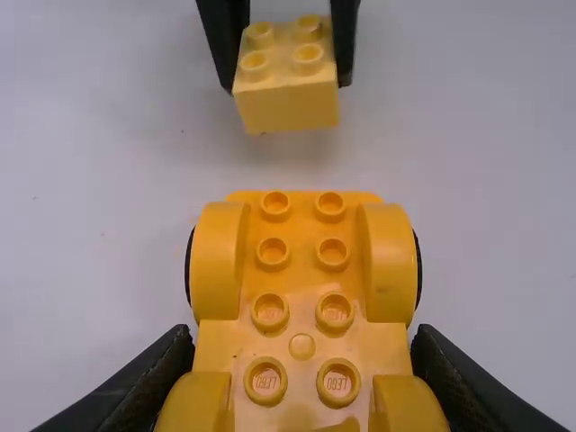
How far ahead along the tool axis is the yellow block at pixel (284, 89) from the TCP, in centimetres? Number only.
4.1

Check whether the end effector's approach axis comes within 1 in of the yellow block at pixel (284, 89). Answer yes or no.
No.

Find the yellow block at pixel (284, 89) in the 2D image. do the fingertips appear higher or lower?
Lower.

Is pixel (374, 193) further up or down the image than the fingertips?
Up.

